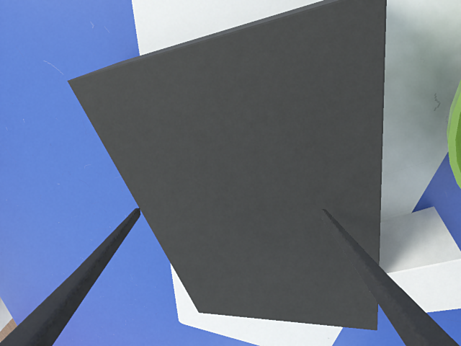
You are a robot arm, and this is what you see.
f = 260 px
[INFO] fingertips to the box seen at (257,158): 0.04 m
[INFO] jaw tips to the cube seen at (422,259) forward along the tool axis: 0.01 m
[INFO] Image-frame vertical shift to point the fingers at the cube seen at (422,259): Down
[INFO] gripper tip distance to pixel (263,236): 0.05 m
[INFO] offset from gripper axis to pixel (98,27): Left 0.10 m, up 0.11 m
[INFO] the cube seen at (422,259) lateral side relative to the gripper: Right
